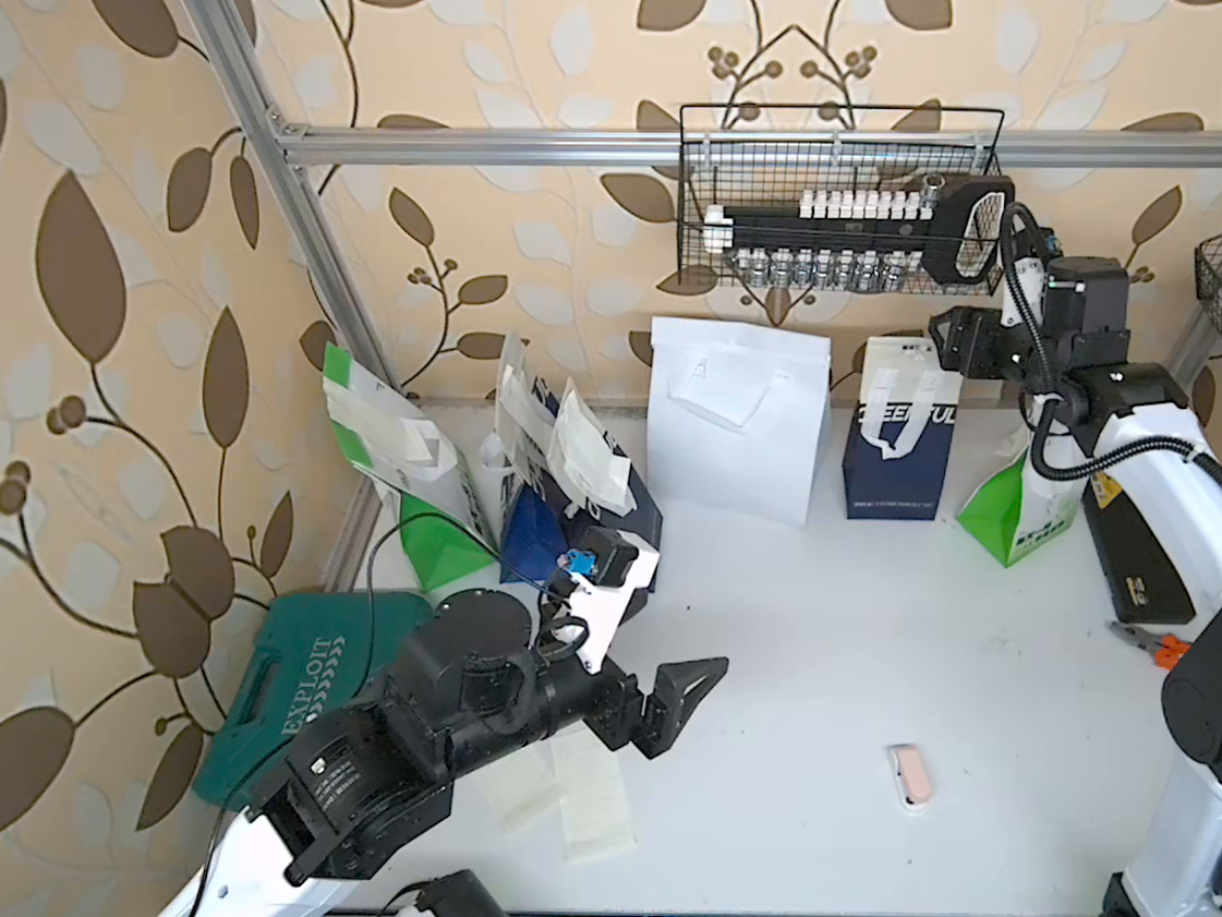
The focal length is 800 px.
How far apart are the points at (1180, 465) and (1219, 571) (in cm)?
9.0
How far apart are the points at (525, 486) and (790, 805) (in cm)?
45.0
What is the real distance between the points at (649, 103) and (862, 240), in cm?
29.4
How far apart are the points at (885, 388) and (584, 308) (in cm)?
44.9
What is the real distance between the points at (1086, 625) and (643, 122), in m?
0.800
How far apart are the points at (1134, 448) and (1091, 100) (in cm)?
53.1
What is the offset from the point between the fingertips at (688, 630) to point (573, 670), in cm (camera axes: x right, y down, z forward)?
-7.2, 1.0, -9.2
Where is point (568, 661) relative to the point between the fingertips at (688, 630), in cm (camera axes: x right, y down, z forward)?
-7.6, 0.4, -9.1
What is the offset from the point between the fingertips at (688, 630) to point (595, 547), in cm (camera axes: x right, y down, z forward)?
-5.5, -7.4, -11.0
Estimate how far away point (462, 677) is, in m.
0.445
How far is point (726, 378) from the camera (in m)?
1.012
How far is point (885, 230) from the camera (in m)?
0.847
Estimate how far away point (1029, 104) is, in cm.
91.0
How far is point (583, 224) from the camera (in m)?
1.027
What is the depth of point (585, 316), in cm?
114.8
